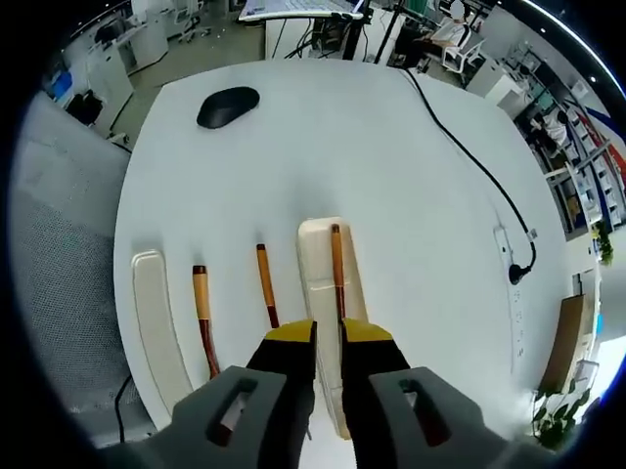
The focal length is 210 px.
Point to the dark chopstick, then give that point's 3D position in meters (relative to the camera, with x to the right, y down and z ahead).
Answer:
(336, 264), at (0.015, 0.036, 0.205)

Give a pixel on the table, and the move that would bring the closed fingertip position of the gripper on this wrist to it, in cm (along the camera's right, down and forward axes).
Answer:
[391, 147], offset (9.3, -17.8, 15.4)

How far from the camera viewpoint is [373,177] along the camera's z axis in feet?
0.843

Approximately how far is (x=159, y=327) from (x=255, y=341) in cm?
11.7

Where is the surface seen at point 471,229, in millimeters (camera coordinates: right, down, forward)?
(231, 1, 259)

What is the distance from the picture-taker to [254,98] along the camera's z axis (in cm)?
25.7

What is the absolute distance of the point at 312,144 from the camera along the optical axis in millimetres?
261

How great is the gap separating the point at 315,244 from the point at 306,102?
237mm

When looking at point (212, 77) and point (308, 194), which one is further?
point (212, 77)

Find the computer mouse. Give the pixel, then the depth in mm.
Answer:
(227, 106), 233 mm

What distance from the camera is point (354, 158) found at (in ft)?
0.860

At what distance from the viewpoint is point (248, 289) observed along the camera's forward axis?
0.192 metres

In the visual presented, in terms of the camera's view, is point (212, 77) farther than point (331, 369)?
Yes

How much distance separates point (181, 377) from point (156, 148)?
12.68 inches

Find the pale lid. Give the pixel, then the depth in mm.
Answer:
(161, 328), 157 mm

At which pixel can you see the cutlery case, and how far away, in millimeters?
(318, 293), 198 millimeters

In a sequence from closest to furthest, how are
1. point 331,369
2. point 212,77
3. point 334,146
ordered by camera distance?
1. point 331,369
2. point 334,146
3. point 212,77

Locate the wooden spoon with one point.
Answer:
(202, 319)

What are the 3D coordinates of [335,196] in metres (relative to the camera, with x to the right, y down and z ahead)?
(0.016, -0.037, 0.239)

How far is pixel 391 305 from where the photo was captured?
0.207 m

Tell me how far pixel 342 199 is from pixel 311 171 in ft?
0.171

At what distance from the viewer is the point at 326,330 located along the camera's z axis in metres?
0.187

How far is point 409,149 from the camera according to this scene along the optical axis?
0.941ft
